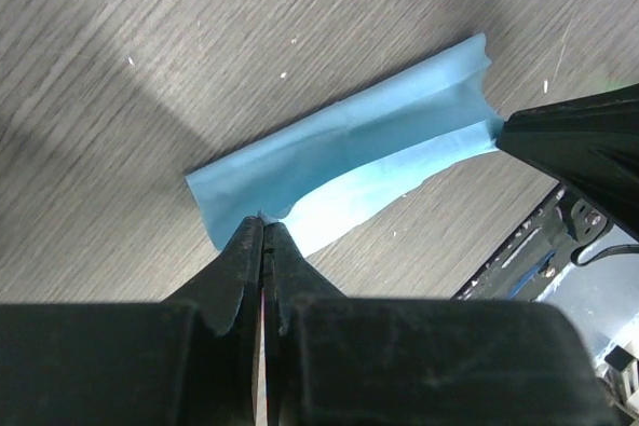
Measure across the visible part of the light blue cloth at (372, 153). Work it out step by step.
True size ~ 12.4 cm
Opposite edges: (208, 233), (484, 100)
Size in the image = sqrt((484 - 208)**2 + (233 - 100)**2) = 306 px
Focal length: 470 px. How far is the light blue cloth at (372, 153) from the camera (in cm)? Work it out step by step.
Distance from the camera = focal length * true size / size in the image = 470 * 12.4 / 306 = 19.0 cm
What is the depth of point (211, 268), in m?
0.100
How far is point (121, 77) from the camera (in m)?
0.130
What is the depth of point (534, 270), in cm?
35.4
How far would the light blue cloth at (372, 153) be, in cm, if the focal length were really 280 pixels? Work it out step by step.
Distance from the camera = focal length * true size / size in the image = 280 * 12.4 / 306 = 11.3 cm
